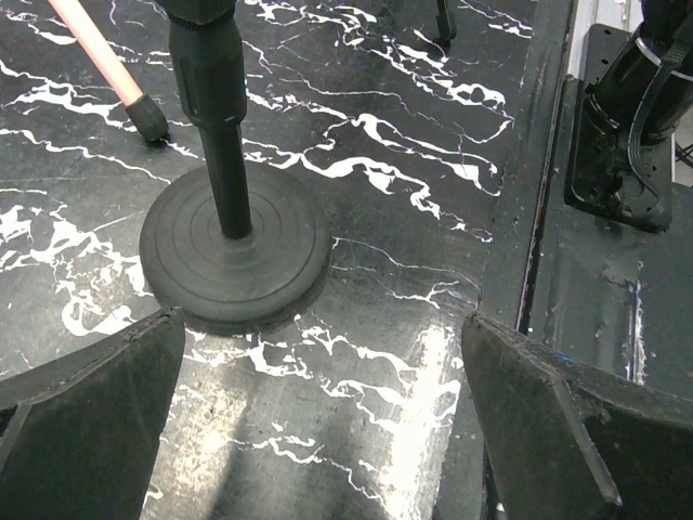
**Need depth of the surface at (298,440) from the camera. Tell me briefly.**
Approximately 0.231 m.

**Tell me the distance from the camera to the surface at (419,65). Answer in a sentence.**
The camera is 0.370 m from the surface at (419,65).

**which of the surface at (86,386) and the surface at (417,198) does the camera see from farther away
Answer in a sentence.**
I'd go with the surface at (417,198).

